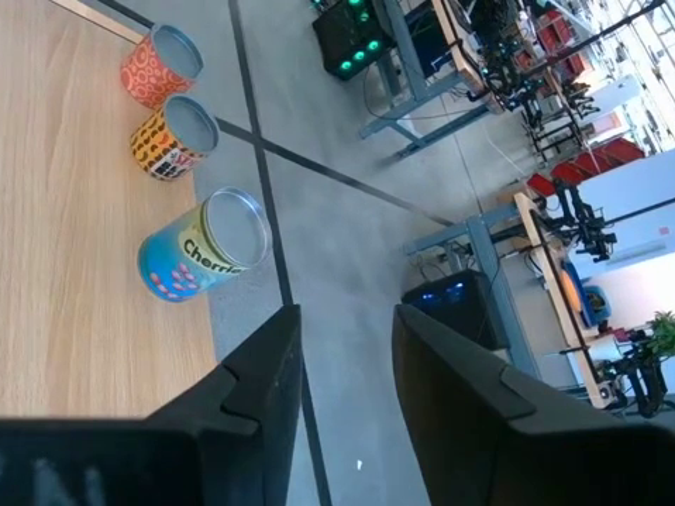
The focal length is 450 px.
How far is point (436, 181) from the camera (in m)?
4.356
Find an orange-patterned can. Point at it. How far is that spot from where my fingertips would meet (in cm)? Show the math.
Where the fingertips would meet: pixel (340, 327), depth ≈ 10.9 cm
Orange-patterned can: pixel (175, 140), depth ≈ 40.2 cm
Ahead = object depth − fingertip depth = 40.2 − 10.9 = 29.3 cm
Right of the fingertips ≈ -11.8 cm
Down from the fingertips ≈ -11.6 cm
Straight-line distance = √(ahead² + right² + down²) = √(29.3² + (-11.8)² + (-11.6)²) = 33.6 cm
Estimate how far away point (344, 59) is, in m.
3.418
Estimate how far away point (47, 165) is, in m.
0.360
